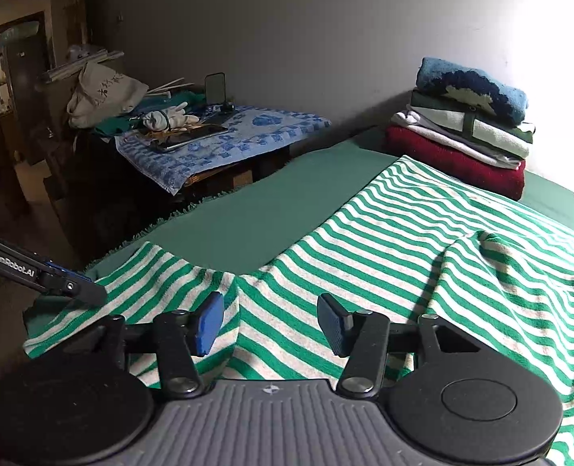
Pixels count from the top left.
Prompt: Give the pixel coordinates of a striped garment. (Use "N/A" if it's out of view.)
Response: (x=414, y=241)

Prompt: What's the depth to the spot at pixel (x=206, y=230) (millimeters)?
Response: about 324 mm

